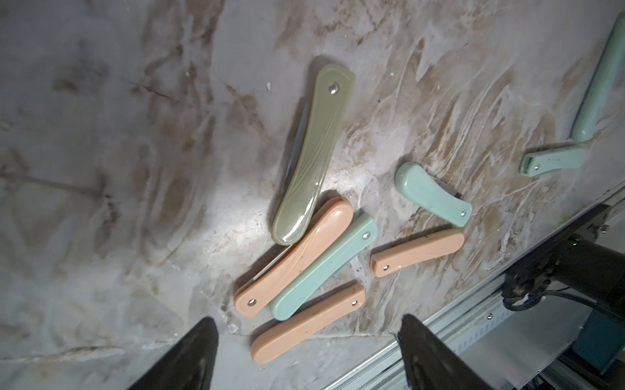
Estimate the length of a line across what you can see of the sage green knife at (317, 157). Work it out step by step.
Physical size ≈ 1.8 cm
Endpoints: (299, 152), (329, 161)
Size in the image = √((329 - 299)² + (161 - 152)²) = 31 px
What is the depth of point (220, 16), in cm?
9.4
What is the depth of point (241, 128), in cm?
11.2
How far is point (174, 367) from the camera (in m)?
0.068
